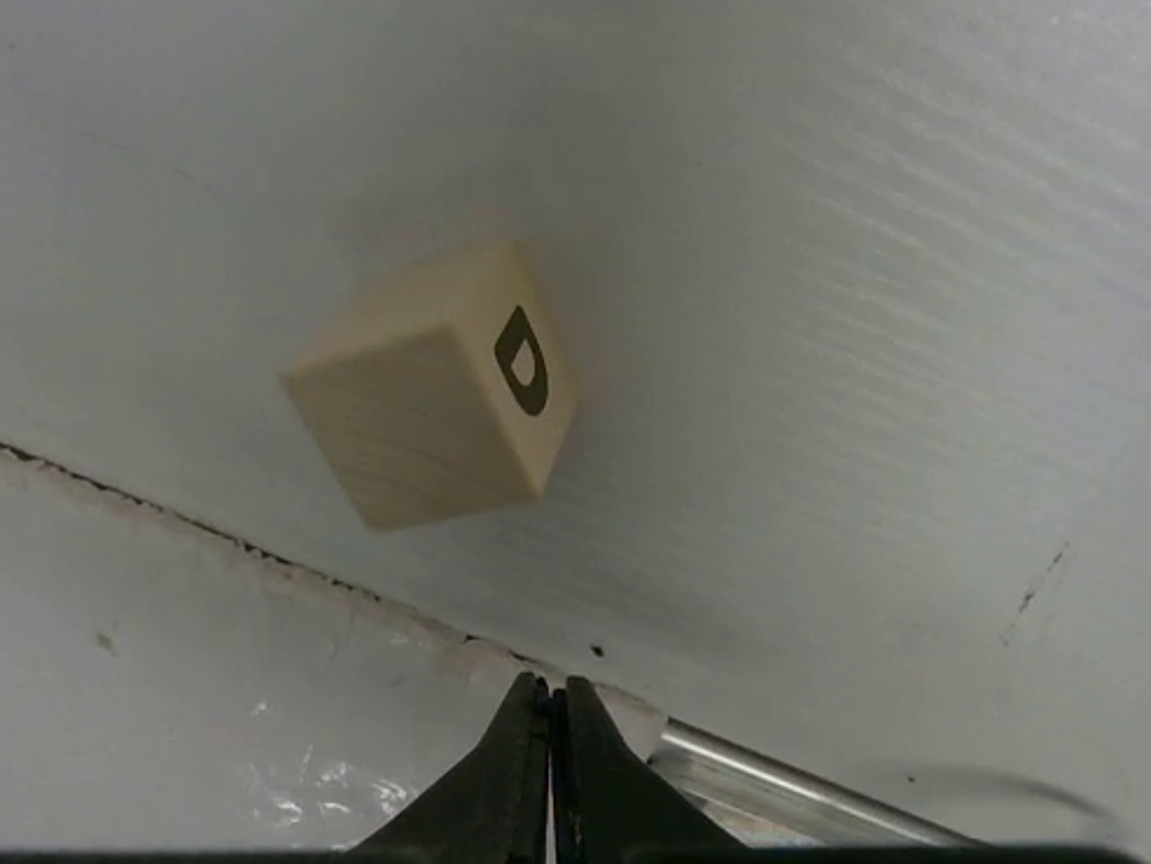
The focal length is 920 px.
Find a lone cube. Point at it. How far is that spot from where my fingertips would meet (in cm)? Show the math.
Where the fingertips would meet: pixel (547, 690), depth ≈ 14.9 cm
Lone cube: pixel (426, 416), depth ≈ 12.4 cm
Ahead = object depth - fingertip depth = 12.4 - 14.9 = -2.5 cm
Right of the fingertips ≈ -1.6 cm
Down from the fingertips ≈ -4.1 cm
Distance = √(ahead² + right² + down²) = √((-2.5)² + (-1.6)² + (-4.1)²) = 5.1 cm
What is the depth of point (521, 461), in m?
0.126
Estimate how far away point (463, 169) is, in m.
0.130
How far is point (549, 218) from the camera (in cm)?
13.2
